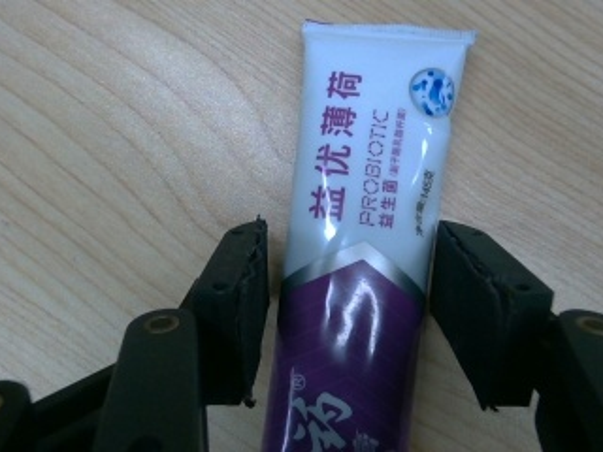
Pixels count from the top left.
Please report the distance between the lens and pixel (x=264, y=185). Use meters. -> Estimated at 0.117 m.
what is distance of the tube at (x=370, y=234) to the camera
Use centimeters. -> That's 9.4 cm.
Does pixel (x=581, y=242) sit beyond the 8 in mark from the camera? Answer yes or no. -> no
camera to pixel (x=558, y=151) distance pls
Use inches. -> 4.3 in.
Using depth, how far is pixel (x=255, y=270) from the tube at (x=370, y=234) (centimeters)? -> They're about 2.9 cm apart.
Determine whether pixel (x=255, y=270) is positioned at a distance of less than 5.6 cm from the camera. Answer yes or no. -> no
